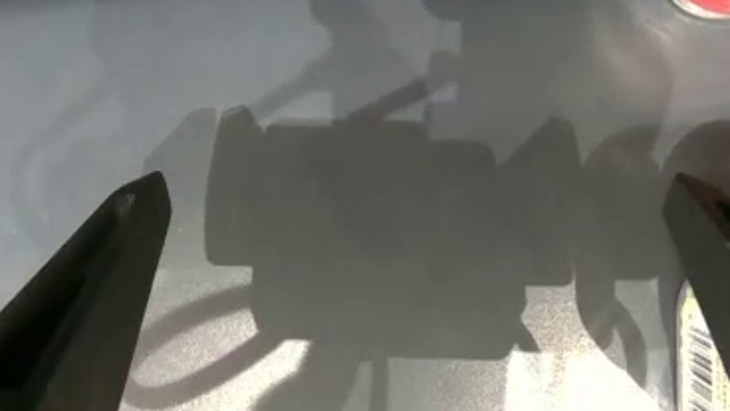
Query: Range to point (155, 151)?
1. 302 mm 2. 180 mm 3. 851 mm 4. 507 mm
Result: 2. 180 mm
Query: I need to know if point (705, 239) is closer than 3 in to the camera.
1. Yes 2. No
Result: 2. No
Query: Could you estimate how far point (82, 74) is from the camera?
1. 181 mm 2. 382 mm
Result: 1. 181 mm
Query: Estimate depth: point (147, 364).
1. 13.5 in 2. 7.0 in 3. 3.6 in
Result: 2. 7.0 in
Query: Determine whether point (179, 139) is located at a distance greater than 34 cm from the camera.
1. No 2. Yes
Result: 1. No
